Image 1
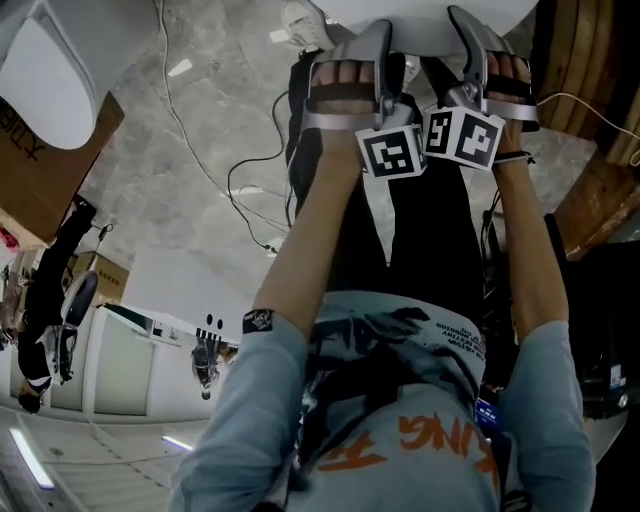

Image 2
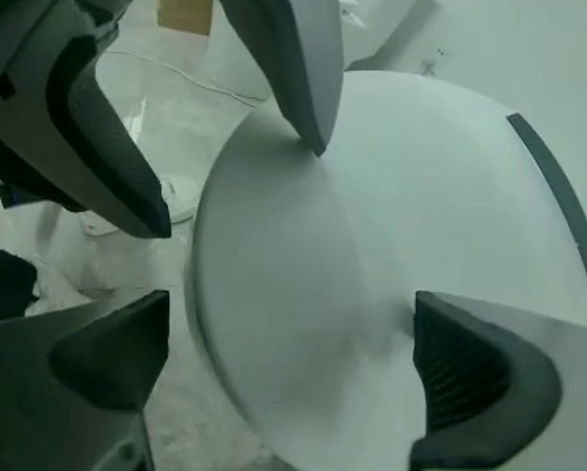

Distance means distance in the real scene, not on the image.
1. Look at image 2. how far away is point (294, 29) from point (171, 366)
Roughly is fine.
About 0.54m.
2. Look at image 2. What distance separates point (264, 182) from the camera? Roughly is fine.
That's 0.10m.
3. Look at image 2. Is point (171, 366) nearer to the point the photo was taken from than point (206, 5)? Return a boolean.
true
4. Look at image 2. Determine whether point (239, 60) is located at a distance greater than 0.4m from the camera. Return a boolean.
true
